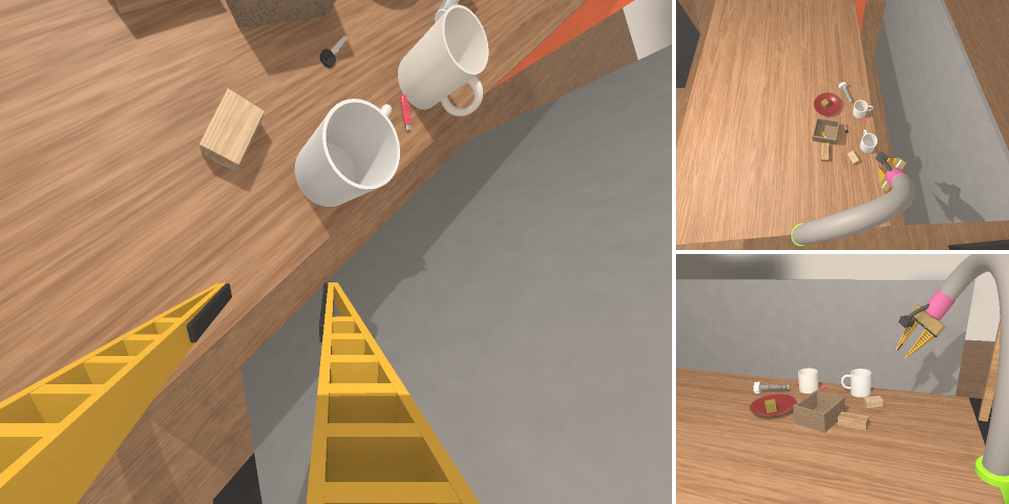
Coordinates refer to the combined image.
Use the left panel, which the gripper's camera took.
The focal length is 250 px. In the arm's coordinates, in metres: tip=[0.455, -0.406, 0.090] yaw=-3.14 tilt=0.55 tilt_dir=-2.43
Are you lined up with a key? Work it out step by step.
Key: pixel (329, 55)
Spot straight below the gripper: (246, 270)
Error right in the image ≈ 0.094 m
Error up in the image ≈ 0.252 m
Image right, in the arm's axes = (cos(yaw), sin(yaw)) = (cos(-3.14), sin(-3.14)) = (-1.000, -0.002)
Image up, in the arm's axes = (-sin(yaw), cos(yaw)) = (0.002, -1.000)
Move = error right × image right + error up × image up = 0.094 × (-1.000, -0.002) + 0.252 × (0.002, -1.000) = (-0.093, -0.252) m
New position = tip + move = (0.455, -0.406) + (-0.093, -0.252) = (0.362, -0.658) m
Length of the move = √((-0.093)² + (-0.252)²) = 0.269 m
Lined up (within 0.02 m)? 0.269 ≥ 0.02, so no
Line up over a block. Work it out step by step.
Block: pixel (231, 131)
Spot straight below the gripper: (246, 270)
Error right in the image ≈ -0.015 m
Error up in the image ≈ 0.129 m
Image right, in the arm's axes = (cos(yaw), sin(yaw)) = (cos(-3.14), sin(-3.14)) = (-1.000, -0.002)
Image up, in the arm's axes = (-sin(yaw), cos(yaw)) = (0.002, -1.000)
Move = error right × image right + error up × image up = -0.015 × (-1.000, -0.002) + 0.129 × (0.002, -1.000) = (0.015, -0.129) m
New position = tip + move = (0.455, -0.406) + (0.015, -0.129) = (0.470, -0.535) m
Length of the move = √(0.015² + (-0.129)²) = 0.130 m
Lined up already (within 0.02 m)? 0.130 ≥ 0.02, so no
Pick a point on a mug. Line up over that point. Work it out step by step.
Mug: pixel (352, 151)
Spot straight below the gripper: (246, 270)
Error right in the image ≈ 0.116 m
Error up in the image ≈ 0.136 m
Image right, in the arm's axes = (cos(yaw), sin(yaw)) = (cos(-3.14), sin(-3.14)) = (-1.000, -0.002)
Image up, in the arm's axes = (-sin(yaw), cos(yaw)) = (0.002, -1.000)
Move = error right × image right + error up × image up = 0.116 × (-1.000, -0.002) + 0.136 × (0.002, -1.000) = (-0.116, -0.136) m
New position = tip + move = (0.455, -0.406) + (-0.116, -0.136) = (0.339, -0.542) m
Length of the move = √((-0.116)² + (-0.136)²) = 0.179 m
Lined up already (within 0.02 m)? 0.179 ≥ 0.02, so no
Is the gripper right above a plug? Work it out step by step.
Plug: pixel (405, 112)
Spot straight below the gripper: (246, 270)
Error right in the image ≈ 0.204 m
Error up in the image ≈ 0.209 m
Image right, in the arm's axes = (cos(yaw), sin(yaw)) = (cos(-3.14), sin(-3.14)) = (-1.000, -0.002)
Image up, in the arm's axes = (-sin(yaw), cos(yaw)) = (0.002, -1.000)
Move = error right × image right + error up × image up = 0.204 × (-1.000, -0.002) + 0.209 × (0.002, -1.000) = (-0.204, -0.209) m
New position = tip + move = (0.455, -0.406) + (-0.204, -0.209) = (0.251, -0.615) m
Length of the move = √((-0.204)² + (-0.209)²) = 0.292 m
Lined up (within 0.02 m)? 0.292 ≥ 0.02, so no
